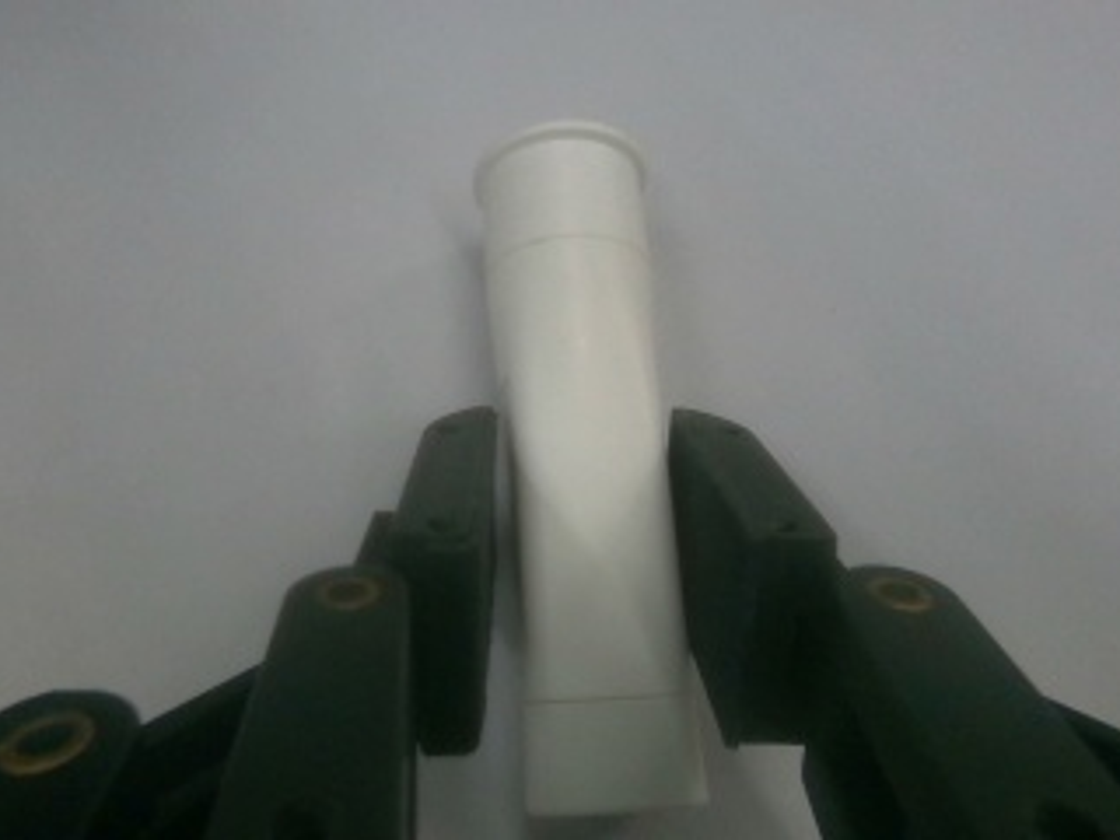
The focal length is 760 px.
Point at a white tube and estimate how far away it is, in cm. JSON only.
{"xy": [568, 299], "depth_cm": 8.7}
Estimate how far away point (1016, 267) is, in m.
0.130
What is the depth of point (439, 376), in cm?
12.2
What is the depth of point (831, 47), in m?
0.149
